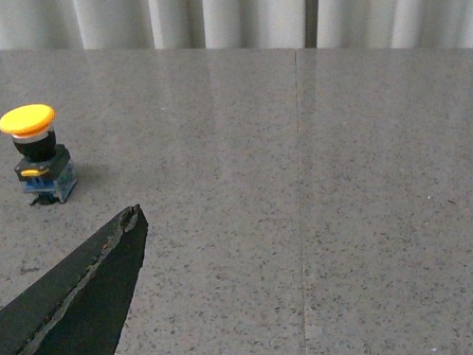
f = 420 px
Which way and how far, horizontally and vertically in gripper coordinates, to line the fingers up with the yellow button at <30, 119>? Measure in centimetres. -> left by 19.2cm, down by 9.0cm
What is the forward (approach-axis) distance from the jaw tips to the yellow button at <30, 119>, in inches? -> ~8.0in
